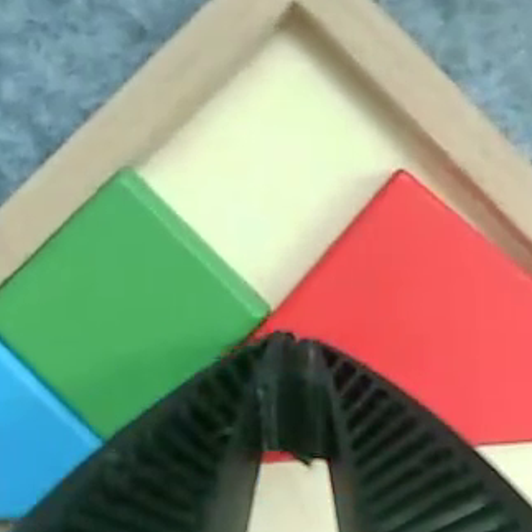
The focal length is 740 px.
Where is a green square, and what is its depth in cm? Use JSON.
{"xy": [126, 303], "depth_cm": 12.8}
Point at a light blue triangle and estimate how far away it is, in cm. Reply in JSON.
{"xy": [27, 440], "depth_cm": 12.8}
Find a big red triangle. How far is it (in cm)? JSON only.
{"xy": [412, 292], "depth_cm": 12.7}
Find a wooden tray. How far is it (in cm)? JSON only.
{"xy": [290, 78], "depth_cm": 13.5}
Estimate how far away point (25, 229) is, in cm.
12.8
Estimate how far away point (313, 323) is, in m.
0.127
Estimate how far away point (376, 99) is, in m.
0.134
